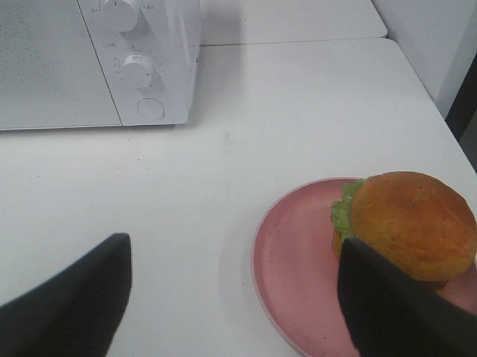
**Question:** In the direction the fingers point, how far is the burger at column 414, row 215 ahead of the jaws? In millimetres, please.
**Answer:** ~146 mm

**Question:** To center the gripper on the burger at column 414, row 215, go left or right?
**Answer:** right

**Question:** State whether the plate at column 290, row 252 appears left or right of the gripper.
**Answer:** right

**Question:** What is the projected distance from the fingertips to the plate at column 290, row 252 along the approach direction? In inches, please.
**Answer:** ~9.2 in

